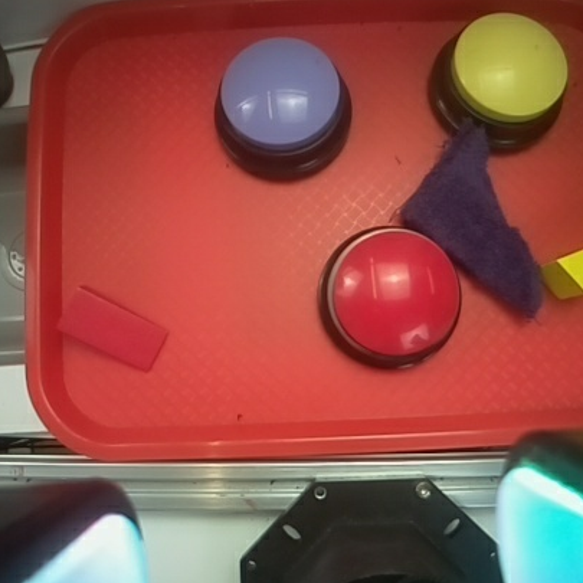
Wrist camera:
The real width of the lavender-blue button at pixel (281, 87) is roughly 72 mm.
The z-distance from the camera to the lavender-blue button at pixel (281, 87) is 279 mm.
